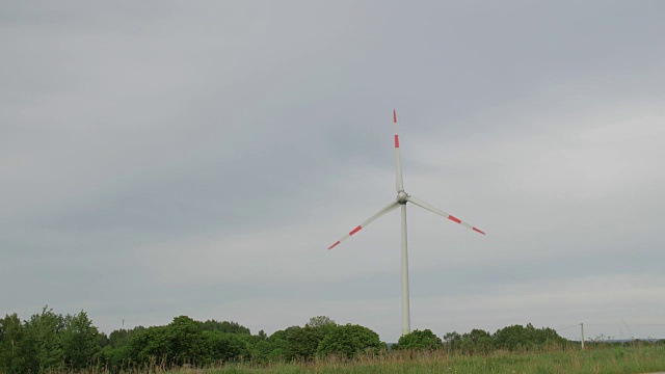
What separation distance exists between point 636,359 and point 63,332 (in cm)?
5525

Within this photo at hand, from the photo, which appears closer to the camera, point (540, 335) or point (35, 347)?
point (35, 347)

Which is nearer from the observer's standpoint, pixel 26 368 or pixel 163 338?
pixel 26 368

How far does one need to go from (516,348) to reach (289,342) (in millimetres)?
49966

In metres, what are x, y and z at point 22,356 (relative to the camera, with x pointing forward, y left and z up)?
(44.94, 22.24, -12.18)

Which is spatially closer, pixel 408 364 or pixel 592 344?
pixel 408 364

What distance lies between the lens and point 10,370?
40.2 m

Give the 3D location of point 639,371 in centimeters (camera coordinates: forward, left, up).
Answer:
(1992, -976, -586)

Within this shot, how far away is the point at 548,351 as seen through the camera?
2653cm

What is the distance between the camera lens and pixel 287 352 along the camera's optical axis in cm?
7256

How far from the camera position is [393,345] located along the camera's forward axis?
53.8 meters

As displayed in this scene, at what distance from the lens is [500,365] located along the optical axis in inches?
813

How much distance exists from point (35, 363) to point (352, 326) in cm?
2859

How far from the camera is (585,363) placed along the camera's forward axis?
20.4 meters

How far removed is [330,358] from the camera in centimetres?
2311

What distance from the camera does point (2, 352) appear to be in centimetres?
4603

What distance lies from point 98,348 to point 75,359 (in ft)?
10.8

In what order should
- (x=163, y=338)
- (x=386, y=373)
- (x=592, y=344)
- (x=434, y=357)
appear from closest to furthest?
(x=386, y=373) < (x=434, y=357) < (x=592, y=344) < (x=163, y=338)

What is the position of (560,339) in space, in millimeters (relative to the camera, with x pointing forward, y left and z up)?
(34375, -12512, -8351)

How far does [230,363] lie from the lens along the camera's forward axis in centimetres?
2336

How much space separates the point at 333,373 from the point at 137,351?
54.6 meters

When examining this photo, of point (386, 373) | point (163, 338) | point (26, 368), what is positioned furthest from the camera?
point (163, 338)

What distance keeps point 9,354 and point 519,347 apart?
35896mm
